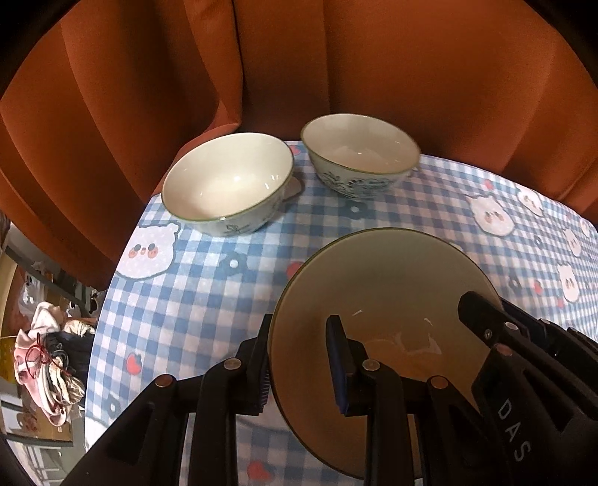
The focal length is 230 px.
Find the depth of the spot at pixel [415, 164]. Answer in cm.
~18.9 cm.
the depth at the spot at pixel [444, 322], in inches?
~4.7 in.
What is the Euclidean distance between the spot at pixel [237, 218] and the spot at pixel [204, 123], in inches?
~12.3 in.
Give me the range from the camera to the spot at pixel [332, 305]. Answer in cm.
~12.1 cm.
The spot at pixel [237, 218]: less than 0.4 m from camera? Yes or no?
Yes.
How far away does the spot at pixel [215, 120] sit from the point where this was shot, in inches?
~10.6 in.
